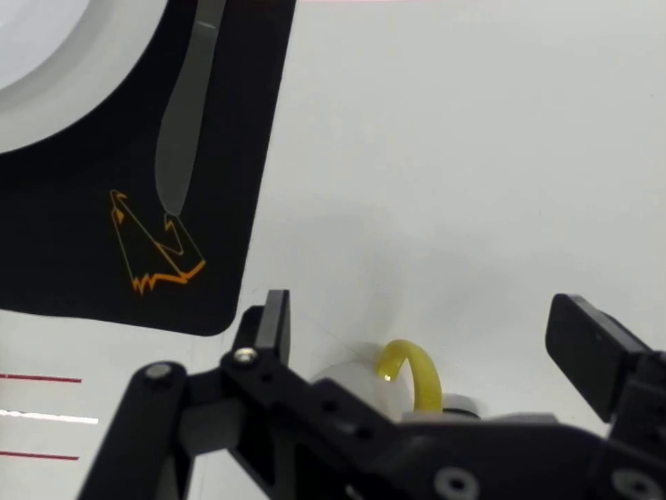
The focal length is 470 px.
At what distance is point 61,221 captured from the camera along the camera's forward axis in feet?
0.865

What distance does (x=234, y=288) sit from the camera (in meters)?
0.289

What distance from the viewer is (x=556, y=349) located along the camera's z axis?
0.157 meters

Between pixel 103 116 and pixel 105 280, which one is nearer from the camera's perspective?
pixel 103 116

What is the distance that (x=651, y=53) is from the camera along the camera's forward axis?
272 mm

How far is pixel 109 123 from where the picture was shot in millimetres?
250

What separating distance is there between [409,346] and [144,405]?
8.48 inches

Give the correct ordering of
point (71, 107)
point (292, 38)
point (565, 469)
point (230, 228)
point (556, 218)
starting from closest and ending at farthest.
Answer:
point (565, 469) < point (71, 107) < point (292, 38) < point (230, 228) < point (556, 218)

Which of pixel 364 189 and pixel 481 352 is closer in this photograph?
pixel 364 189

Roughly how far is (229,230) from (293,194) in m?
0.043

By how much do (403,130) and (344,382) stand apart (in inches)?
6.50

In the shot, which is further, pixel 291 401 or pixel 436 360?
pixel 436 360

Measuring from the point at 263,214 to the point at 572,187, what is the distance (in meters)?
0.189

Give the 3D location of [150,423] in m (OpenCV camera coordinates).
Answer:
(-0.035, 0.033, 0.091)

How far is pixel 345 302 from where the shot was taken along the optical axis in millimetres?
301

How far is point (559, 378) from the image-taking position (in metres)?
0.339

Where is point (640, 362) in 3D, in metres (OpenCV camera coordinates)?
(0.073, 0.027, 0.115)

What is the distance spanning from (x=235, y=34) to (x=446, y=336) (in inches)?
8.78

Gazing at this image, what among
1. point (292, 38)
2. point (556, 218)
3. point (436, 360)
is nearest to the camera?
point (292, 38)

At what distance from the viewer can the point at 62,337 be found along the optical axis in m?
0.288

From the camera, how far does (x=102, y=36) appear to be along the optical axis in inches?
8.49

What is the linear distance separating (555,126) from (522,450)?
0.243 m

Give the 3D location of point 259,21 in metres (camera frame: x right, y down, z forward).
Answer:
(-0.038, -0.117, 0.243)
